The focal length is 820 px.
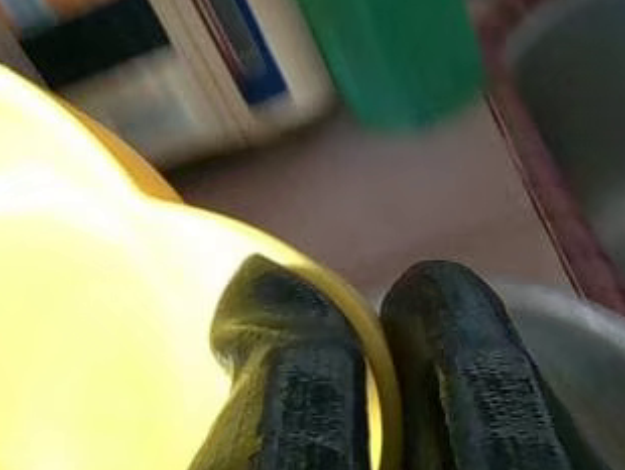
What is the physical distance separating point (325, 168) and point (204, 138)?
0.051 meters

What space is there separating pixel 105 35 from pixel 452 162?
0.139 metres

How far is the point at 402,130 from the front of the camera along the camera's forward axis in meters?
0.330

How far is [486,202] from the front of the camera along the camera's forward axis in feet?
0.912

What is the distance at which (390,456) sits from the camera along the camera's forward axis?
0.084m

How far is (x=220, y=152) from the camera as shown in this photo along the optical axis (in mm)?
366

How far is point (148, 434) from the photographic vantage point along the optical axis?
0.134 metres

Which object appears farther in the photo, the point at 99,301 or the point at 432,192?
the point at 432,192

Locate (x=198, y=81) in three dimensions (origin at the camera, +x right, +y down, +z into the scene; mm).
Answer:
(-45, -60, 319)

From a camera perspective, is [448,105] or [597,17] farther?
[597,17]

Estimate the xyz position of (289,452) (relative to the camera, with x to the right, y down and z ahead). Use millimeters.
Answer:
(-2, 17, 64)

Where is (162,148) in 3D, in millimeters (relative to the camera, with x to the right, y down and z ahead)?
(-62, -36, 336)

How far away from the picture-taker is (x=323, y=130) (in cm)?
35.4

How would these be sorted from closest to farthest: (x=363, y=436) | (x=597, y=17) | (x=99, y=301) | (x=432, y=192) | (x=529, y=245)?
(x=363, y=436), (x=99, y=301), (x=529, y=245), (x=432, y=192), (x=597, y=17)

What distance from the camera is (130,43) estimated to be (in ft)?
1.014

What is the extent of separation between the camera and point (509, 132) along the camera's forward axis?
307 mm

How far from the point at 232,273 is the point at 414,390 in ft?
0.109

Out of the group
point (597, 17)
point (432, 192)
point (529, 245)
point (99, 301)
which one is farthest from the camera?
point (597, 17)

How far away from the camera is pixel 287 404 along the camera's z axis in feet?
0.221

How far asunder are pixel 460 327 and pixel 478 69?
272mm

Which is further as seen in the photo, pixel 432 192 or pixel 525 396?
pixel 432 192

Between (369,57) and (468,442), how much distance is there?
26.0 centimetres
